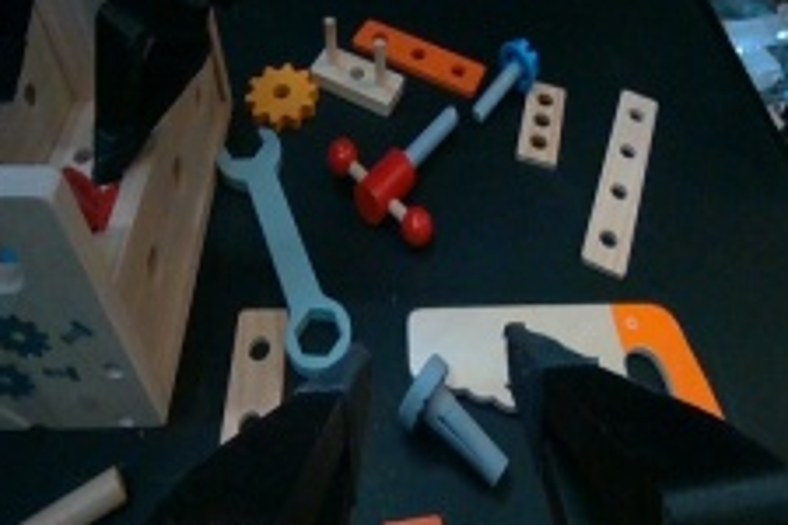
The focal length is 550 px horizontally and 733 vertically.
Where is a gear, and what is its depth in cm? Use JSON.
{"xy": [285, 96], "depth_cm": 38.3}
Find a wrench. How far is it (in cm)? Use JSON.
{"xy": [257, 173], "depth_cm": 34.3}
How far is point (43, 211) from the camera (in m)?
0.177
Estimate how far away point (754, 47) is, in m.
0.547
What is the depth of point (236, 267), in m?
0.313
